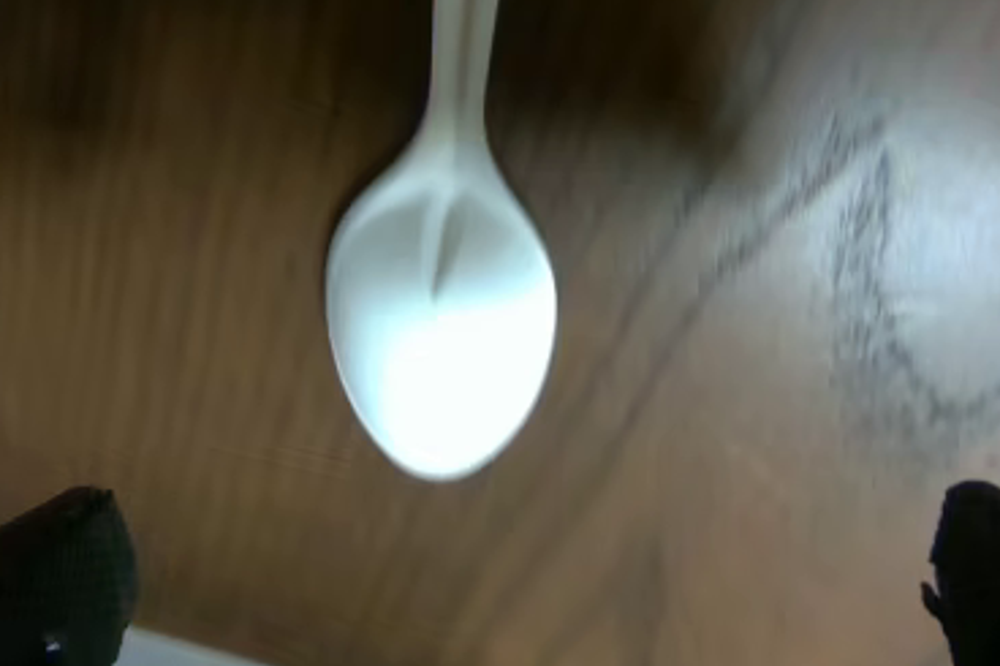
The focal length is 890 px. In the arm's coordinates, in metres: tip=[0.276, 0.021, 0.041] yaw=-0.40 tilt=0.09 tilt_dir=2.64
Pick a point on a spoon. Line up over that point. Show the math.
Spoon: pixel (436, 265)
Where the gripper would land: (549, 310)
Gap right in the picture ≈ -0.019 m
Gap up in the picture ≈ 0.007 m
Picture right, in the arm's axes = (cos(yaw), sin(yaw)) = (cos(-0.40), sin(-0.40)) = (0.921, -0.389)
Picture up, in the arm's axes = (-sin(yaw), cos(yaw)) = (0.389, 0.921)
Move = gap right × picture right + gap up × picture up = -0.019 × (0.921, -0.389) + 0.007 × (0.389, 0.921) = (-0.015, 0.014) m
New position = tip + move = (0.276, 0.021) + (-0.015, 0.014) = (0.261, 0.035) m
Length of the move = √((-0.015)² + 0.014²) = 0.021 m
Already lined up (within 0.02 m)? 0.021 ≥ 0.02, so no
